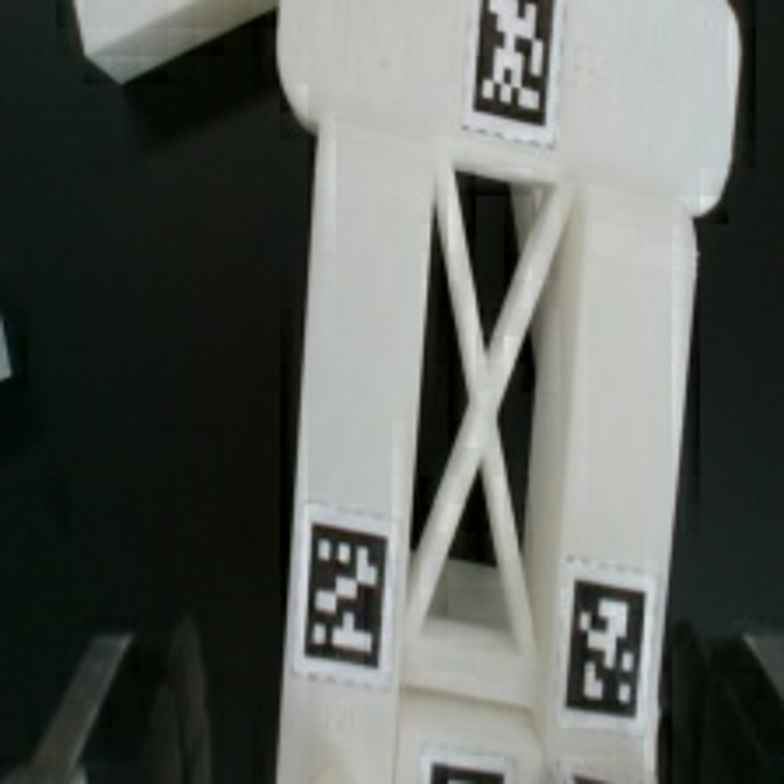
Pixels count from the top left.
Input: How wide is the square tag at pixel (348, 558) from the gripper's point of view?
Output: ~24 millimetres
